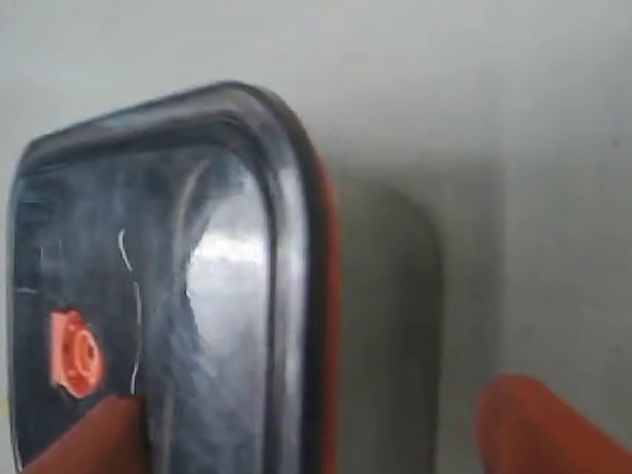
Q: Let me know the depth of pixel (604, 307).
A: Close to 175mm.
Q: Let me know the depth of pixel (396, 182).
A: Close to 235mm.
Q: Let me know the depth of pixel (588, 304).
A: Close to 178mm.
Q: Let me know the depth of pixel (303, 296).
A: Close to 141mm.
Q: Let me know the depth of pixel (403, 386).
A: Close to 212mm.
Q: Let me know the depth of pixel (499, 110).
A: Close to 205mm.
